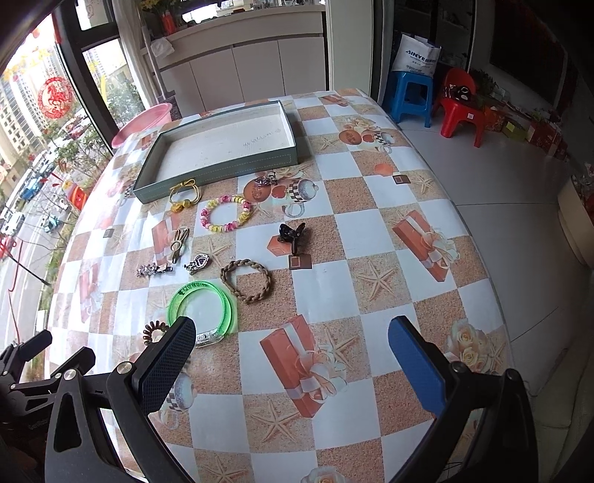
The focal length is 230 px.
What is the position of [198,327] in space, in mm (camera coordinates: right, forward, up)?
(-101, 227, -81)

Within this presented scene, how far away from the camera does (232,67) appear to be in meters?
1.054

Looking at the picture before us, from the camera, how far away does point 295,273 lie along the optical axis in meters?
0.250

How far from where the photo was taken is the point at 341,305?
22.6 centimetres

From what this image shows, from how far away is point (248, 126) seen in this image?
1.379 feet

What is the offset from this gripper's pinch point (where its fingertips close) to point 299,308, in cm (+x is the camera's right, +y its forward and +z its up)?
(0.7, 10.0, -2.0)

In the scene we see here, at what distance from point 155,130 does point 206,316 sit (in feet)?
1.893

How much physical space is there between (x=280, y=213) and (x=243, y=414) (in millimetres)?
239

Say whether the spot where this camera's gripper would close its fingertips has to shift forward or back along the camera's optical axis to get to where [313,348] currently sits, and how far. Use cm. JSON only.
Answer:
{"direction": "forward", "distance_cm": 7.8}

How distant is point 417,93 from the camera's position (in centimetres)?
120.0

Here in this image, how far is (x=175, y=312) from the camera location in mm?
234

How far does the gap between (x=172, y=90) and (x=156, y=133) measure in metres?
1.067

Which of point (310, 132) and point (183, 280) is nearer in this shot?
point (183, 280)

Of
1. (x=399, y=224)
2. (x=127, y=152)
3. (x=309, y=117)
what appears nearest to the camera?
(x=399, y=224)

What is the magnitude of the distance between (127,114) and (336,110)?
147.1cm

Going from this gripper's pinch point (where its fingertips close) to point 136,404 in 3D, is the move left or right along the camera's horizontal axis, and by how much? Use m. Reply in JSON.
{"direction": "left", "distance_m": 0.048}

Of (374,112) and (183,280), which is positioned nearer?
(183,280)

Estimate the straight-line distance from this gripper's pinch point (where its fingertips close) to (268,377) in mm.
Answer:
108

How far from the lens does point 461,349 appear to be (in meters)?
0.179

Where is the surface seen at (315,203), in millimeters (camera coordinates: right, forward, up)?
(32, 298, 68)

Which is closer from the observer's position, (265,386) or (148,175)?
(265,386)

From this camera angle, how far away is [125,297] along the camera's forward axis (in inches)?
9.96

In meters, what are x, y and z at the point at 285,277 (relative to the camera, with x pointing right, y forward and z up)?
(-0.006, 0.248, -0.026)

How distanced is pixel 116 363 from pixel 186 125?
18.95 inches

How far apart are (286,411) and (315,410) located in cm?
2.7

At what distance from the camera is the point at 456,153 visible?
1175 millimetres

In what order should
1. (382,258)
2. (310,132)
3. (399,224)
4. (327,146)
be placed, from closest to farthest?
(382,258), (399,224), (327,146), (310,132)
